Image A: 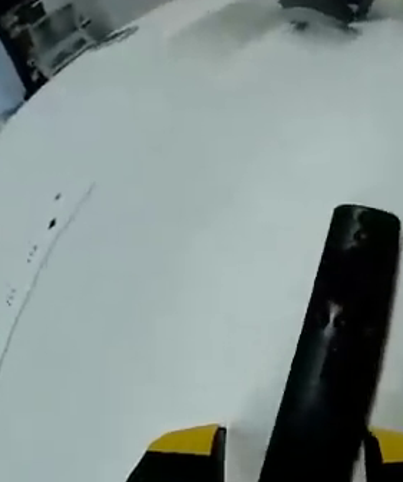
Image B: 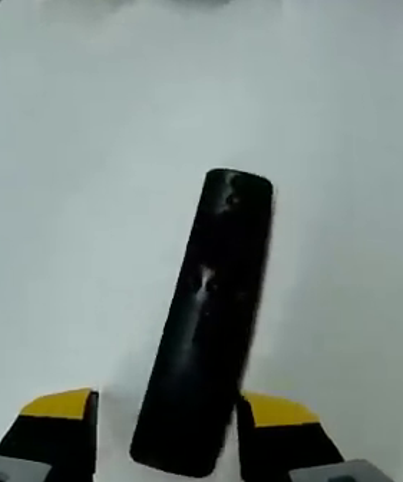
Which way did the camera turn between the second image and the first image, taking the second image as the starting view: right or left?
left
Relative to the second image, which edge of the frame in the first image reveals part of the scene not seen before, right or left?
left
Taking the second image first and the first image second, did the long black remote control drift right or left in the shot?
right
